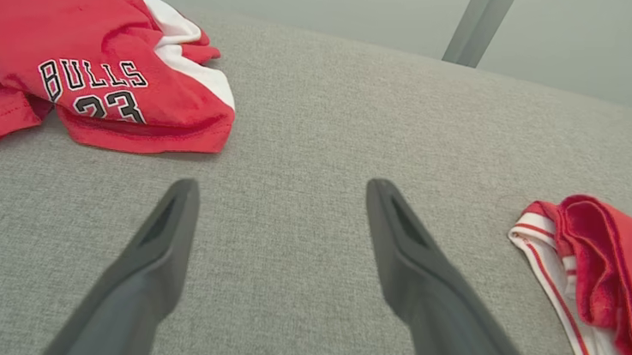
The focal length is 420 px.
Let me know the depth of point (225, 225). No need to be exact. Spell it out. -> twenty-three centimetres
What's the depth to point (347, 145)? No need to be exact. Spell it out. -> thirty centimetres
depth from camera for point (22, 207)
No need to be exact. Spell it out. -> twenty centimetres
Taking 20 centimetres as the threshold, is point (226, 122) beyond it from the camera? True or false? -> true
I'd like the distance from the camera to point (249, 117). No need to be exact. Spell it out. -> thirty centimetres
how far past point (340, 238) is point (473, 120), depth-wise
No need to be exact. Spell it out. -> fourteen centimetres
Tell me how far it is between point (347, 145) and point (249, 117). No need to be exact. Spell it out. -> seven centimetres
